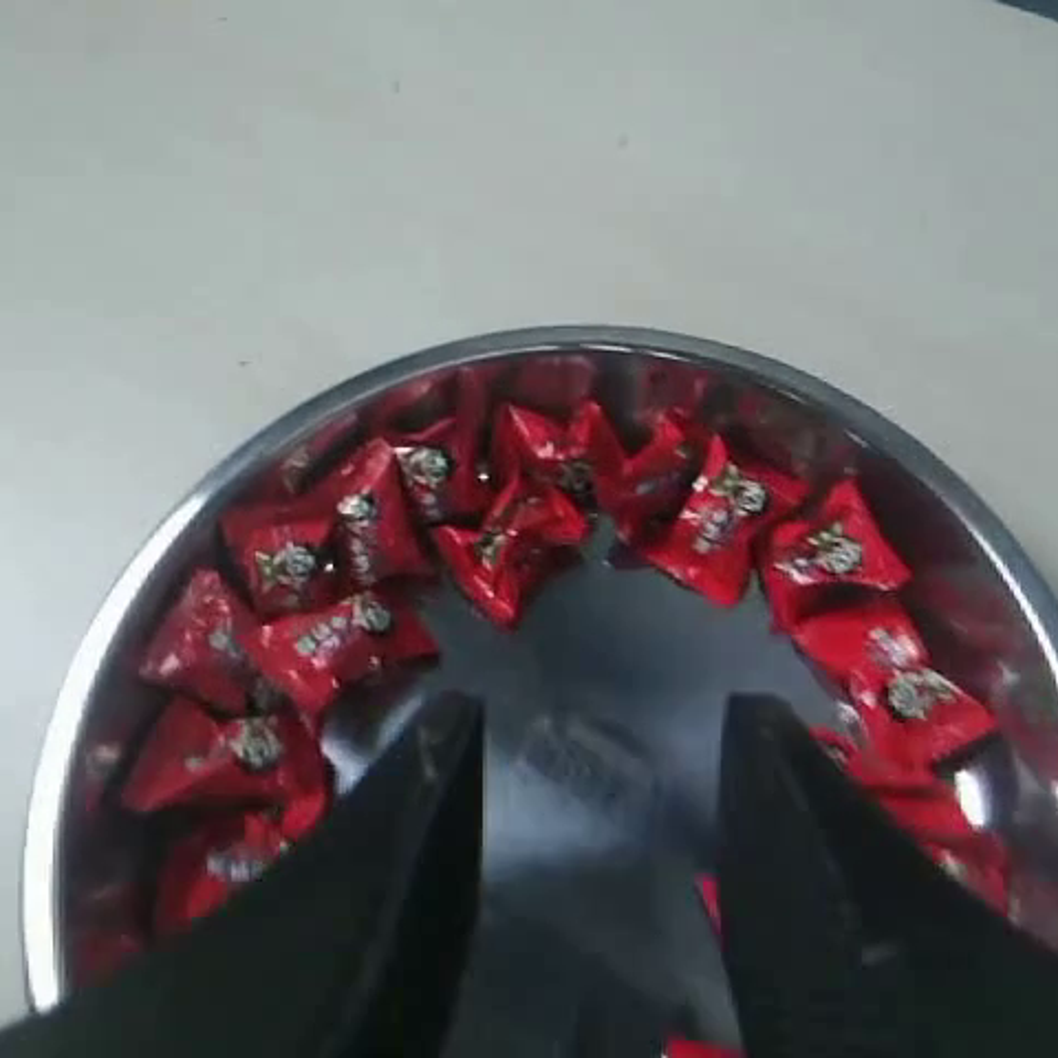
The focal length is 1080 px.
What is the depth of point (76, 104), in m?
0.411
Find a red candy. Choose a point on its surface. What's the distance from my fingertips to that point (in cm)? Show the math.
Where the fingertips would meet: pixel (608, 769), depth ~ 12.0 cm
Red candy: pixel (735, 501), depth ~ 29.1 cm
Ahead = object depth - fingertip depth = 29.1 - 12.0 = 17.1 cm
Right of the fingertips ~ 3.3 cm
Down from the fingertips ~ -2.6 cm
Distance = sqrt(ahead**2 + right**2 + down**2) = sqrt(17.1**2 + 3.3**2 + (-2.6)**2) = 17.6 cm
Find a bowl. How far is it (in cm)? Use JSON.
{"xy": [611, 677], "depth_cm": 28.3}
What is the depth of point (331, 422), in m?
0.287
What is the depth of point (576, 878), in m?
0.257
